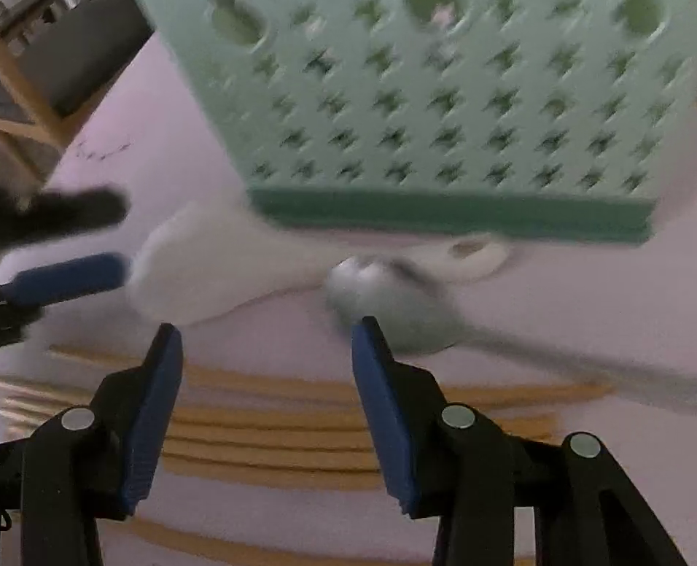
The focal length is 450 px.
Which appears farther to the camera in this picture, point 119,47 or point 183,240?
point 119,47

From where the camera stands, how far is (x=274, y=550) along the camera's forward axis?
13.3cm

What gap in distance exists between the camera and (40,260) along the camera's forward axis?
0.732 ft

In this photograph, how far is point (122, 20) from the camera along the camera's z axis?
55.4 cm

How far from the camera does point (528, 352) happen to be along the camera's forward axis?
0.505ft

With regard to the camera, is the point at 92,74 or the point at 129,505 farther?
the point at 92,74

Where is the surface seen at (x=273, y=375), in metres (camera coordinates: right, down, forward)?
(-0.027, 0.035, 0.167)

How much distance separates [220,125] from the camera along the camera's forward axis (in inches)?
6.16

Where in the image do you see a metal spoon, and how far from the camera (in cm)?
(385,303), 16.1 cm

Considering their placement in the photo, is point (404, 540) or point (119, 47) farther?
point (119, 47)

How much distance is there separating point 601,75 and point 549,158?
0.038m

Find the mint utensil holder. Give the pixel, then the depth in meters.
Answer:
[429, 63], 0.119 meters

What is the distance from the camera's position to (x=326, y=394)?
0.160 meters

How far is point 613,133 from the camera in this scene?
0.413ft

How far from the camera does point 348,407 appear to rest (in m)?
0.156

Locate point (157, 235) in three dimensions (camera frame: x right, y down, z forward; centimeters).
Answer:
(-9.7, -2.3, 21.4)

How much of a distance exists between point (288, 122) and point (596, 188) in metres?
0.118

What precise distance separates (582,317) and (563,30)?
0.102 metres
